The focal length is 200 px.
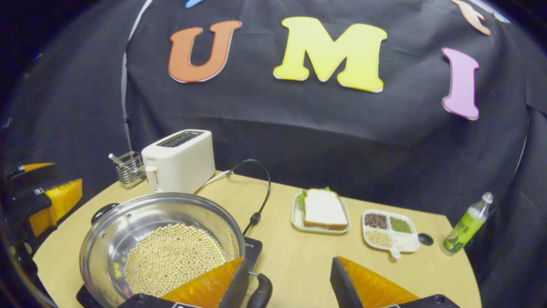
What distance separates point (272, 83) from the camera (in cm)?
64.5

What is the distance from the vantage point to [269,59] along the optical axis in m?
0.618

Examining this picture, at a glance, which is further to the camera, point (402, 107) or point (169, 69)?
point (169, 69)

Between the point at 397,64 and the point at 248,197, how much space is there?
27.24 inches

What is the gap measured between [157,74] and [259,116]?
1.738 feet

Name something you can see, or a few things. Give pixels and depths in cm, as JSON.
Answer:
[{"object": "induction cooktop", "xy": [254, 247], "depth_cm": 32.4}, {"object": "pot", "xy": [164, 249], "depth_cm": 24.7}, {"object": "counter", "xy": [422, 277], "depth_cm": 26.9}]

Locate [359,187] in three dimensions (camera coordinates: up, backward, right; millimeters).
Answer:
(-132, -680, 315)

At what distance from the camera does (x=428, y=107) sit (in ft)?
1.713

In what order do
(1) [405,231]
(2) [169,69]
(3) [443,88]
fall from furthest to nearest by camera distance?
(2) [169,69]
(3) [443,88]
(1) [405,231]

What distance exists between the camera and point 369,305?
0.061 m

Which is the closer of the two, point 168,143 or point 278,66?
point 168,143

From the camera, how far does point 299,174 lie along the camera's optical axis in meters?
0.725

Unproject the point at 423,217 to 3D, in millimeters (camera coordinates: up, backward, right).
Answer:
(-213, -485, 488)

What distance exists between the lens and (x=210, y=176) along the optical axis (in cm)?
64.6

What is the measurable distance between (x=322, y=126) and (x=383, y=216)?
0.376 meters

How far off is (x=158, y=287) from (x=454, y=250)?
0.627 metres

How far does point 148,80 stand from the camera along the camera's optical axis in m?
0.726

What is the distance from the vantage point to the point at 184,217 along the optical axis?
308 millimetres
